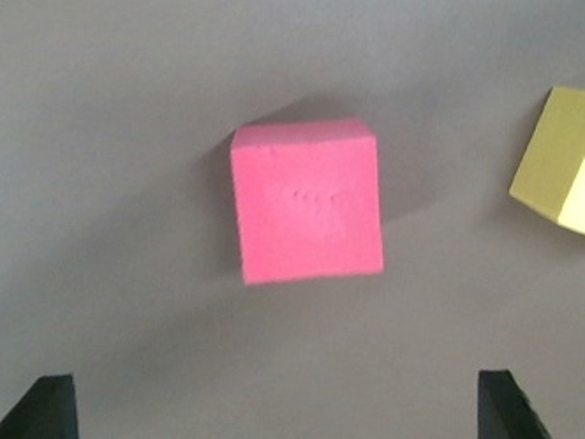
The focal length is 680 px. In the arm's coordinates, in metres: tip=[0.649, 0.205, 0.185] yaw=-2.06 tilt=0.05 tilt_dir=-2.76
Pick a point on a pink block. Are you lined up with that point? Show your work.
Pink block: pixel (305, 177)
Going straight down, the gripper lands at: (283, 231)
Offset right in the picture ≈ 0.009 m
Offset up in the picture ≈ 0.024 m
Picture right, in the arm's axes = (cos(yaw), sin(yaw)) = (cos(-2.06), sin(-2.06)) = (-0.470, -0.883)
Picture up, in the arm's axes = (-sin(yaw), cos(yaw)) = (0.883, -0.470)
Move = offset right * picture right + offset up * picture up = 0.009 * (-0.470, -0.883) + 0.024 * (0.883, -0.470) = (0.017, -0.019) m
Goal = tip + move = (0.649, 0.205) + (0.017, -0.019) = (0.666, 0.186) m
Length of the move = sqrt(0.017^2 + (-0.019)^2) = 0.025 m
Lined up (within 0.02 m)? 0.025 >= 0.02, so no
